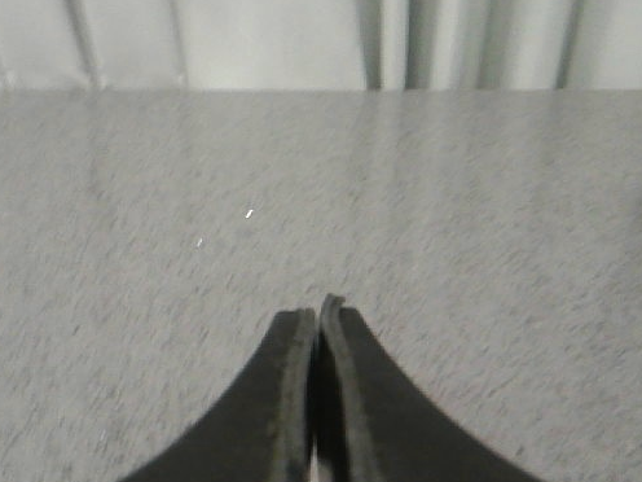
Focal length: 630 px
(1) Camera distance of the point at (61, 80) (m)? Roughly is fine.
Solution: 0.64
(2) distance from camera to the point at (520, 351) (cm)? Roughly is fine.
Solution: 33
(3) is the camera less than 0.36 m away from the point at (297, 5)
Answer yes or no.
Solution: No.
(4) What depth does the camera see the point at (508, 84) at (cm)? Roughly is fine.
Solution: 71
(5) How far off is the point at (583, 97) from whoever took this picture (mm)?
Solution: 672
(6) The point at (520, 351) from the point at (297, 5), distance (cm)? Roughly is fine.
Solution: 44
